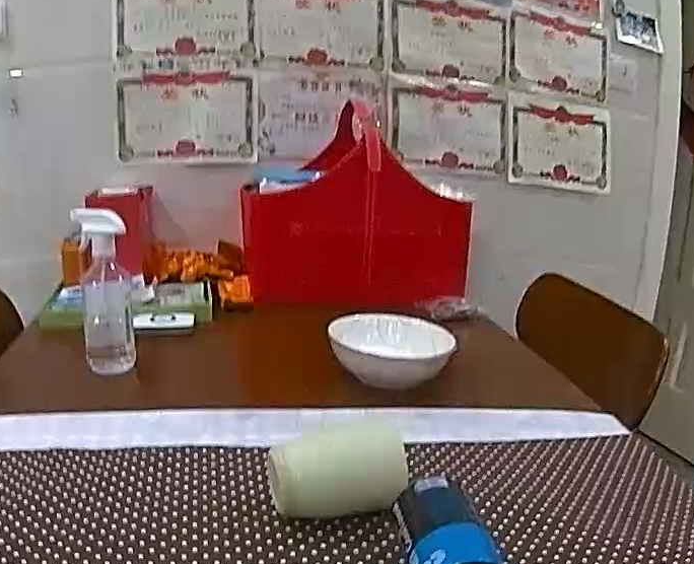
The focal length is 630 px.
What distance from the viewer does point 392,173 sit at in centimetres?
109.7

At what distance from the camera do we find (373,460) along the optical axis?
49.4cm

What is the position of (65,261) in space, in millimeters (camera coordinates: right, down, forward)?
(-518, -57, 1090)

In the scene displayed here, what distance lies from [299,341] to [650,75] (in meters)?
1.150

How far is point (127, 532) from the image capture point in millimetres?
459

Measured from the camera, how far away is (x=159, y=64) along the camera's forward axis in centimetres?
116.2

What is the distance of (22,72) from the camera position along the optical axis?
1.096 meters

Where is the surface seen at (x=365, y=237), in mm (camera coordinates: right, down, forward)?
(35, -80, 1125)

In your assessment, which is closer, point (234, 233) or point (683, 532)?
point (683, 532)

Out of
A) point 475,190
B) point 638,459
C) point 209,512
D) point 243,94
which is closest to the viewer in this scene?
point 209,512

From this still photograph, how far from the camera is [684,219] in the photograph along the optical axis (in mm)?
2180

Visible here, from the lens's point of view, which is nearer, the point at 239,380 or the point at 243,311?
the point at 239,380

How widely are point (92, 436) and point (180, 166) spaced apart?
730mm

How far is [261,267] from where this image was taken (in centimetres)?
111.4

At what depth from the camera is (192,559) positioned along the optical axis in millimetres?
437

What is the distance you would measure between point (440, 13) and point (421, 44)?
0.088 metres

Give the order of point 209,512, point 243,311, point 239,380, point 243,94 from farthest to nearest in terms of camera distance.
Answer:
1. point 243,94
2. point 243,311
3. point 239,380
4. point 209,512

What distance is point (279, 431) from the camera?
0.655 m

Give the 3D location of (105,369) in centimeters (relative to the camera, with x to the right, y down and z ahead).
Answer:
(-32.2, 11.1, 78.5)

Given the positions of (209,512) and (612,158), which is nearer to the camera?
(209,512)

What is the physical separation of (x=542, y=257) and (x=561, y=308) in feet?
0.927

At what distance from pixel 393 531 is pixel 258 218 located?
701mm

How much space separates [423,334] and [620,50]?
998 millimetres
